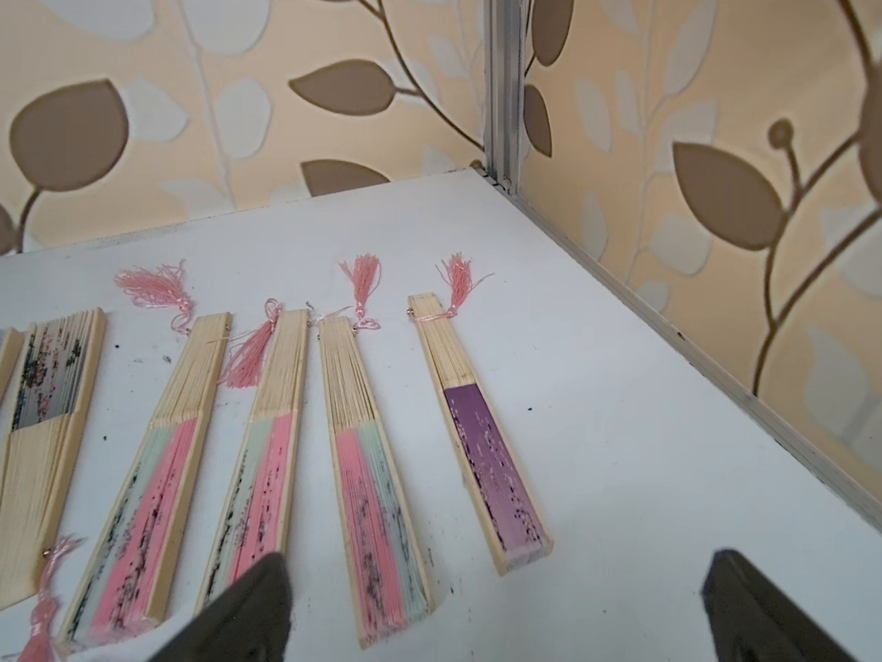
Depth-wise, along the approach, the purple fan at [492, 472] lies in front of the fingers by 0.131 m.
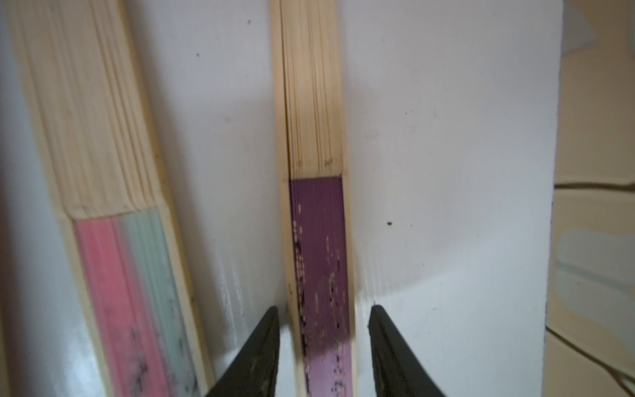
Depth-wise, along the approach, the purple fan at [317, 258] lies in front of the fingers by 0.007 m.
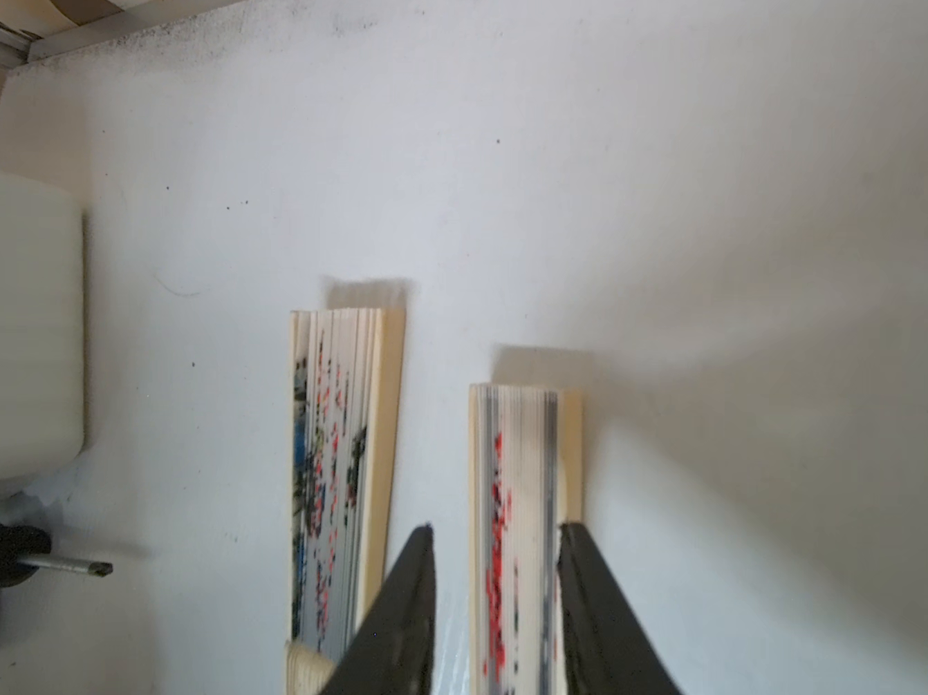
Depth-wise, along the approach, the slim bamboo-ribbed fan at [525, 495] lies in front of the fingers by 0.028 m.
